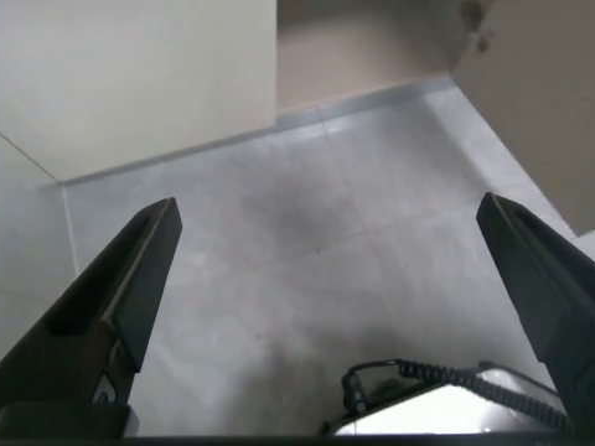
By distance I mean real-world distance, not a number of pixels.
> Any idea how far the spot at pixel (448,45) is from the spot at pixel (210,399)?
The spot at pixel (210,399) lies at a distance from the spot at pixel (448,45) of about 31.2 inches.
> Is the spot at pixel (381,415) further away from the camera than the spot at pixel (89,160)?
No.
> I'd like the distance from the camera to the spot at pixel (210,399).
The scene depth at the spot at pixel (210,399) is 26.7 inches.
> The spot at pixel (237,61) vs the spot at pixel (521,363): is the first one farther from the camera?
No.
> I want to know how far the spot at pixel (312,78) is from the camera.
Looking through the camera, the spot at pixel (312,78) is about 30.3 inches away.
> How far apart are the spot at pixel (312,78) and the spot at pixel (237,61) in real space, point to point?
The straight-line distance between the spot at pixel (312,78) and the spot at pixel (237,61) is 9.2 inches.
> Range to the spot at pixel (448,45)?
From where the picture was taken, the spot at pixel (448,45) is about 31.0 inches away.
